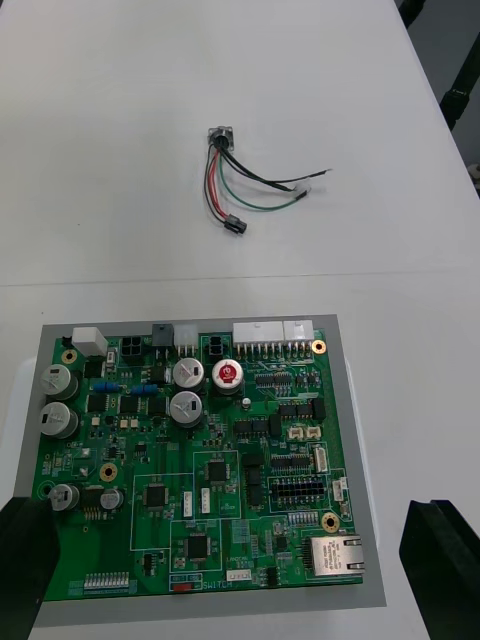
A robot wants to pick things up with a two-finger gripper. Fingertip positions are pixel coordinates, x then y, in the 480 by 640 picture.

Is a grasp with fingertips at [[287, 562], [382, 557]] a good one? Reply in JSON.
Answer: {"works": true}

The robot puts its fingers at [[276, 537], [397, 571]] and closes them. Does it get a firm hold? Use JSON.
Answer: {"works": true}

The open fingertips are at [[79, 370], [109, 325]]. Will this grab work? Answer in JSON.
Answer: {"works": true}

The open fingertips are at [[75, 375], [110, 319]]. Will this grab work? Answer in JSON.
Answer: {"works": true}

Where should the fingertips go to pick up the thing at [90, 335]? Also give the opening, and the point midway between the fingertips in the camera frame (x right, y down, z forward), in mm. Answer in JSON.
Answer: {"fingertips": [[66, 369], [124, 327]], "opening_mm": 43, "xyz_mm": [-85, 17, 241]}

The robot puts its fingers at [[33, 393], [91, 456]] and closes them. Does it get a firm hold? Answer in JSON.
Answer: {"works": false, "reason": "blocked"}

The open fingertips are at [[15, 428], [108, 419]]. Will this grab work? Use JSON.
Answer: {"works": true}

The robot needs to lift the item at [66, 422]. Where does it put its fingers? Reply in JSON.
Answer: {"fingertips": [[7, 434], [116, 412]]}

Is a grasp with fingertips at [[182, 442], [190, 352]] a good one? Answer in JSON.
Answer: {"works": true}

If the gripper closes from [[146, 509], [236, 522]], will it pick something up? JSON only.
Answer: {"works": false, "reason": "misses"}

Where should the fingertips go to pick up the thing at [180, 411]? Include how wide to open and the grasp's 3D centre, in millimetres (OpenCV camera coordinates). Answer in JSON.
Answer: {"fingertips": [[180, 444], [196, 351]], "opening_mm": 56, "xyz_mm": [-27, 44, 232]}

